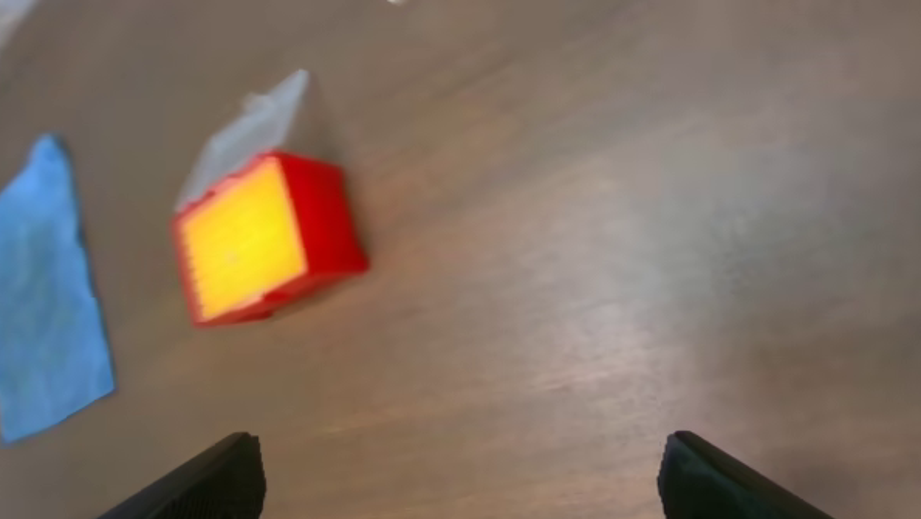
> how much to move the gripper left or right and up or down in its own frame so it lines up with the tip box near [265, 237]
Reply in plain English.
To line the gripper up with the tip box near [265, 237] in its own frame, it should move 130 mm left and 55 mm down.
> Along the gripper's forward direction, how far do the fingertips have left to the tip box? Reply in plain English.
The approach depth from the fingertips to the tip box is about 224 mm.
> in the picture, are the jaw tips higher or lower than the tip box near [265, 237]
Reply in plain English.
In the picture, the jaw tips appear lower than the tip box near [265, 237].
